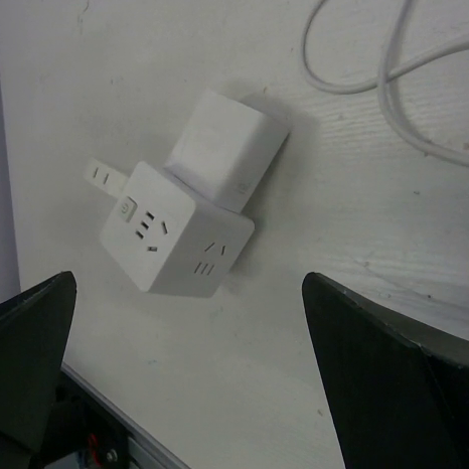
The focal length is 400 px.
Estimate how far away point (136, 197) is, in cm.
23.0
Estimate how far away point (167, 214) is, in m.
0.213
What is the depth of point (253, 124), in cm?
21.0
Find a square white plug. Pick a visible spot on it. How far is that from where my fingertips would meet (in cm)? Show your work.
Where the fingertips would meet: pixel (188, 283), depth ≈ 14.9 cm
Square white plug: pixel (226, 150), depth ≈ 21.8 cm
Forward = object depth − fingertip depth = 21.8 − 14.9 = 6.9 cm
Right of the fingertips ≈ 2.0 cm
Down from the fingertips ≈ -6.5 cm
Total distance = √(forward² + right² + down²) = √(6.9² + 2.0² + (-6.5)²) = 9.7 cm
